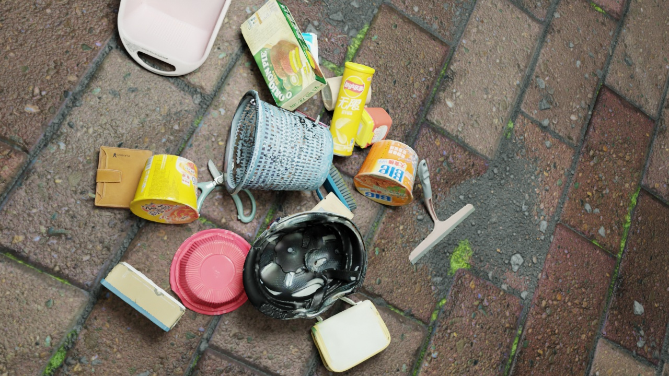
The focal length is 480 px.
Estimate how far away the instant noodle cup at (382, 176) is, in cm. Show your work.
Opposite edges: (386, 139), (386, 205)
True span across the view ≈ 16.1 cm
Apparent span = 205 - 139 = 66 px
Depth = focal length · true span / apparent span = 480 · 16.1 / 66 = 117.1 cm
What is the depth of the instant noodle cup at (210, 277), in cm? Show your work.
Opposite edges: (211, 228), (211, 315)
True span across the view ≈ 19.0 cm
Apparent span = 315 - 228 = 87 px
Depth = focal length · true span / apparent span = 480 · 19.0 / 87 = 104.8 cm
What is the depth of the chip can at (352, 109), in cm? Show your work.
Opposite edges: (362, 64), (339, 156)
True span across the view ≈ 22.4 cm
Apparent span = √((362 - 339)² + (156 - 64)²) = 95 px
Depth = focal length · true span / apparent span = 480 · 22.4 / 95 = 113.2 cm
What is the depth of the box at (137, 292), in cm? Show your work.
Opposite edges: (110, 270), (179, 320)
True span across the view ≈ 17.3 cm
Apparent span = √((179 - 110)² + (320 - 270)²) = 85 px
Depth = focal length · true span / apparent span = 480 · 17.3 / 85 = 97.7 cm
